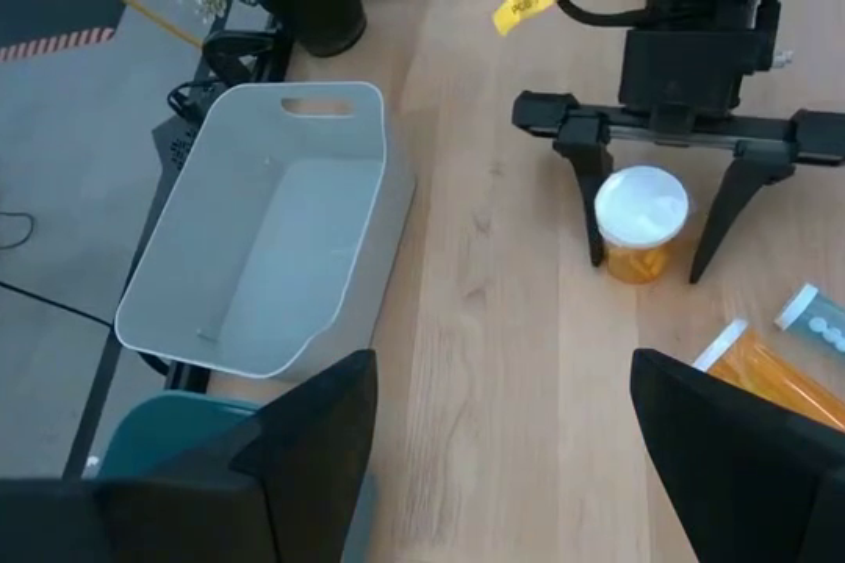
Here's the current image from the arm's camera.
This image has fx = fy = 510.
teleop here, will the white cap at (x=642, y=202) fit between the pads at 0.019 metres open?
Answer: no
